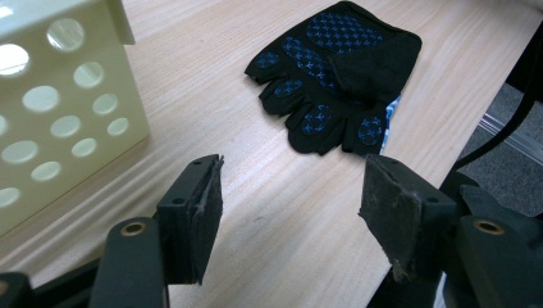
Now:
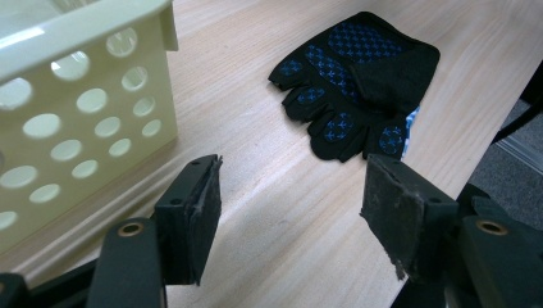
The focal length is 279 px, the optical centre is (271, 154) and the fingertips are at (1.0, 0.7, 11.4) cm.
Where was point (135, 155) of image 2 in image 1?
[103, 155]
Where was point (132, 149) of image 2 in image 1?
[99, 149]
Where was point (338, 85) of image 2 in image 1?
[317, 76]
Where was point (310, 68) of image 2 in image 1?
[288, 60]
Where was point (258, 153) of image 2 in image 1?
[234, 149]
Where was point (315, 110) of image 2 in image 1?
[292, 102]
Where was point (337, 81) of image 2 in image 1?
[316, 72]
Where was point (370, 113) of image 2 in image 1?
[349, 104]
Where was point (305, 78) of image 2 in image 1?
[282, 71]
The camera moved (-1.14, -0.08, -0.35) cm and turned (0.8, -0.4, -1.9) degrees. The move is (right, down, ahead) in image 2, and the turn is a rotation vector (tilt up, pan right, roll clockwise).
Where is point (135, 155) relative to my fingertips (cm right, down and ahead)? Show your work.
Match in image 1: (103, 155)
Lens distortion: small
Corrected for the turn = (103, 155) rotated by (-0.8, 0.4, 1.9) degrees = (106, 153)
Disparity in x = 106 − 135 = -29 px
Pixels from centre = 106 − 271 = -165 px
Depth = (focal length × move right − pixels from centre × move ahead) ÷ disparity = (279 × (-1.14) − (-165) × (-0.35)) ÷ (-29) = (-318.06 − 57.75) ÷ (-29) = -375.81 ÷ (-29) = 13.0 cm
Right of the camera = (x − centre x) × depth ÷ focal length = (135 − 271) × 13.0 ÷ 279 = -6.3 cm
Down from the camera = (y − centre y) × depth ÷ focal length = (155 − 154) × 13.0 ÷ 279 = 0.0 cm
From the fingertips = (right, down, depth) − fingertips = (-6.3, 0.0, 13.0) − (1.0, 0.7, 11.4) = (-7.3, -0.7, 1.6) cm
Is that point where the fingertips would close? no
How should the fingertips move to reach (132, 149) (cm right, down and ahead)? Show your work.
Match in image 1: (99, 149)
Lens distortion: small
Corrected for the turn = (99, 149) rotated by (-0.8, 0.4, 1.9) degrees = (102, 147)
Disparity in x = 102 − 132 = -30 px
Pixels from centre = 102 − 271 = -169 px
Depth = (focal length × move right − pixels from centre × move ahead) ÷ disparity = (279 × (-1.14) − (-169) × (-0.35)) ÷ (-30) = (-318.06 − 59.15) ÷ (-30) = -377.21 ÷ (-30) = 12.6 cm
Right of the camera = (x − centre x) × depth ÷ focal length = (132 − 271) × 12.6 ÷ 279 = -6.3 cm
Down from the camera = (y − centre y) × depth ÷ focal length = (149 − 154) × 12.6 ÷ 279 = -0.2 cm
From the fingertips = (right, down, depth) − fingertips = (-6.3, -0.2, 12.6) − (1.0, 0.7, 11.4) = (-7.3, -0.9, 1.2) cm
Is that point where the fingertips would close? no
